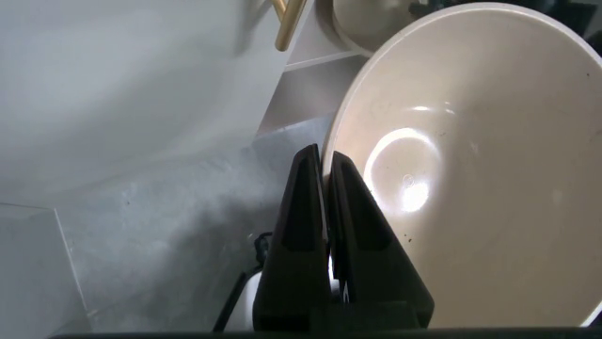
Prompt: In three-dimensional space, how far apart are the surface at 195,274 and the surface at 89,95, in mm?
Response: They're about 604 millimeters apart.

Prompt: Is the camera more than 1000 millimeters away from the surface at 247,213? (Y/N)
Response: N

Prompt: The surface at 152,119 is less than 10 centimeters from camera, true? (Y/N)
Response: N

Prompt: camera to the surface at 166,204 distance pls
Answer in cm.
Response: 74 centimeters from the camera.

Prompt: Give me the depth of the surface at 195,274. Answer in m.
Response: The depth is 0.74 meters.

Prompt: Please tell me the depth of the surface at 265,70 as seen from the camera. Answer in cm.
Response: 32 centimeters.

